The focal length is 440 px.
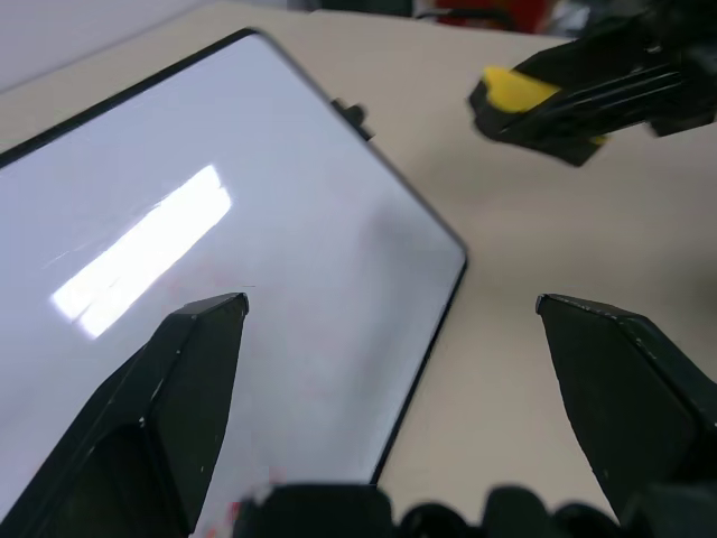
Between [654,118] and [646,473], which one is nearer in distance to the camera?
[646,473]

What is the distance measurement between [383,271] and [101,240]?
0.460ft

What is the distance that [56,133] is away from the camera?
185mm

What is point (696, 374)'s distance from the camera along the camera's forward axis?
65mm

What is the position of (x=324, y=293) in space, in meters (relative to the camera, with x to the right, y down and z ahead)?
(-0.017, 0.011, 0.227)

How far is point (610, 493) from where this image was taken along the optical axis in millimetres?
75

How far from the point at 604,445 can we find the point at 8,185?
0.21 meters

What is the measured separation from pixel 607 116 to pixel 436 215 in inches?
5.11

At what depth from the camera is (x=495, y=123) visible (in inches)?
7.78

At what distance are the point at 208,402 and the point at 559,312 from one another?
0.07 meters

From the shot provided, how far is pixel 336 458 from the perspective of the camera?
19.5cm

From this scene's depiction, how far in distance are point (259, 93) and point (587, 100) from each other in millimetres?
170

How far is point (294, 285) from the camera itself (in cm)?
21.9

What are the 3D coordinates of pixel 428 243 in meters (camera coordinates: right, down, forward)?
(0.044, -0.018, 0.279)

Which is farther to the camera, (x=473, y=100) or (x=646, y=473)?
(x=473, y=100)

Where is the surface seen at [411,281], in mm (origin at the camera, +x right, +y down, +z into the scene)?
(31, 6, 259)

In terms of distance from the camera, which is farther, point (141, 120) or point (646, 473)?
point (141, 120)

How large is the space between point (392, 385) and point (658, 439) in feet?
0.55

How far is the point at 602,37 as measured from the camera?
0.19 m

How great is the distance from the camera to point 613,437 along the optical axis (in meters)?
0.07

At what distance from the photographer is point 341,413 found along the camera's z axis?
8.04 inches
